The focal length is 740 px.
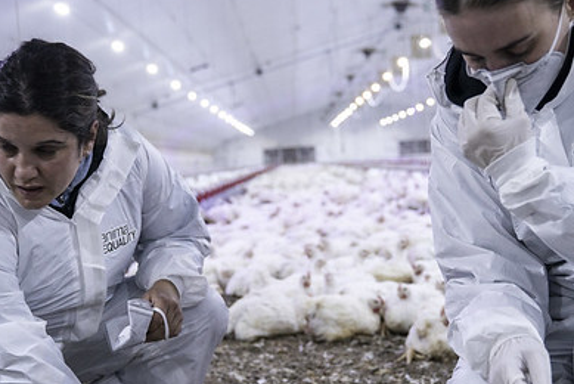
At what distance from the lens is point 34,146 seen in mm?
1897

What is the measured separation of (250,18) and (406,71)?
12.7 ft

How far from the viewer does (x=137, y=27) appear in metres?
15.7

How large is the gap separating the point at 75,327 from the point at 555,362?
1.40 m

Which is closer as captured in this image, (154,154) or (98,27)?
(154,154)

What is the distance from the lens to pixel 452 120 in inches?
67.7

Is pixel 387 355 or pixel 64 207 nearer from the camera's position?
pixel 64 207

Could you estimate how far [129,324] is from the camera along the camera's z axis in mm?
2290

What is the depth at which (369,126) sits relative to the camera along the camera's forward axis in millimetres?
43681

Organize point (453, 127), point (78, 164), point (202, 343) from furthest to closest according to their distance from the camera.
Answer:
point (202, 343), point (78, 164), point (453, 127)

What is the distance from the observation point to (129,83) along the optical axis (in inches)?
823

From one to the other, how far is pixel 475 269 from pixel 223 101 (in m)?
28.9

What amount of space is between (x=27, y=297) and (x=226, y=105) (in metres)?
29.8

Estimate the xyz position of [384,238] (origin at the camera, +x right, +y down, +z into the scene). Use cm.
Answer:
(78, 38, 587)

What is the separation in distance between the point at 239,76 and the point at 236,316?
72.2 ft

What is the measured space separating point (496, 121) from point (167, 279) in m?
1.29

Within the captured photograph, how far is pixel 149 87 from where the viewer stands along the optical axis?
75.6 feet

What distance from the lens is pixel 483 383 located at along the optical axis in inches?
61.5

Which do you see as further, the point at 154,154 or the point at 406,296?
the point at 406,296

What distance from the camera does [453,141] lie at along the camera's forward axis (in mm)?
1726

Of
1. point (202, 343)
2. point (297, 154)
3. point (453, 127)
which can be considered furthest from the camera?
point (297, 154)

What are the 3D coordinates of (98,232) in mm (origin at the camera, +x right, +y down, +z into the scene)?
(-551, 122, 2192)

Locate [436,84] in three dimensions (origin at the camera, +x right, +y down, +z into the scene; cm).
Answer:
(34, -24, 170)
